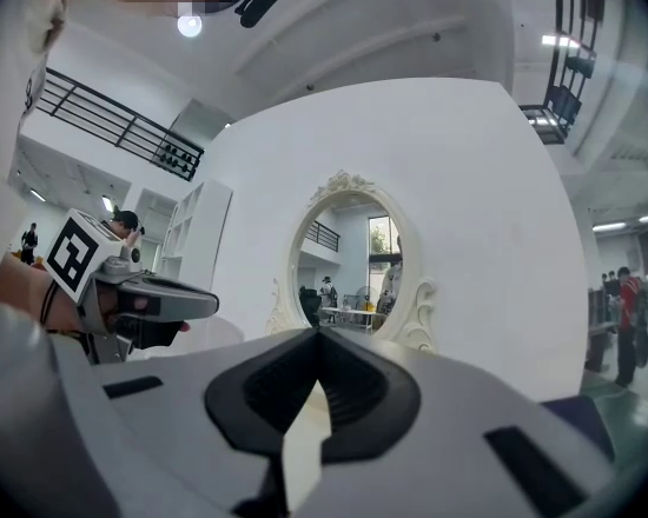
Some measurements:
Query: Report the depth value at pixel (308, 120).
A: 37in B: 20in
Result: A
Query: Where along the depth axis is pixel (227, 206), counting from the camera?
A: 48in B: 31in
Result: A
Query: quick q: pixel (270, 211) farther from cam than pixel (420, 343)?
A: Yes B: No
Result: A
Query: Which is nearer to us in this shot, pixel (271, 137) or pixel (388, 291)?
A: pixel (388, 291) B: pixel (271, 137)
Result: A
